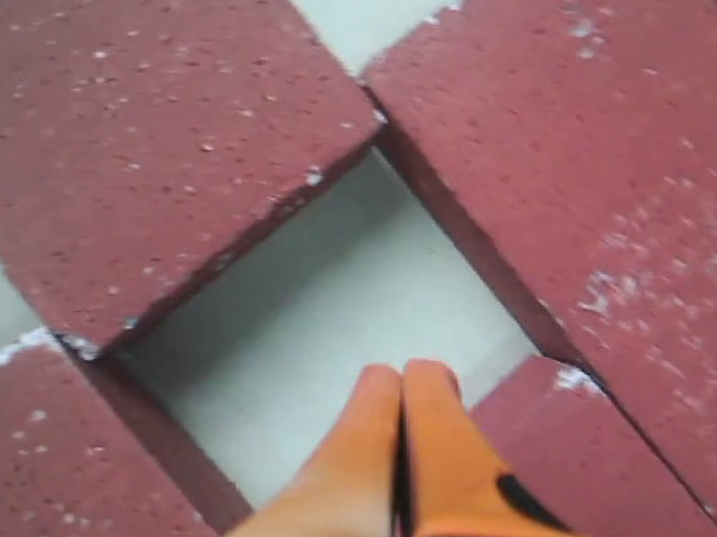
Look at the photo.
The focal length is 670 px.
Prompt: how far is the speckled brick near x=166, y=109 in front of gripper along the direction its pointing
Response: Something like 4.4 inches.

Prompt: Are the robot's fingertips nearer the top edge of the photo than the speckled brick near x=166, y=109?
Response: No.

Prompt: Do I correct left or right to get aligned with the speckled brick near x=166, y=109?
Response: Left, no doubt.

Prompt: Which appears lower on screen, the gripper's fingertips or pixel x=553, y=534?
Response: Pixel x=553, y=534 is lower in the photo.

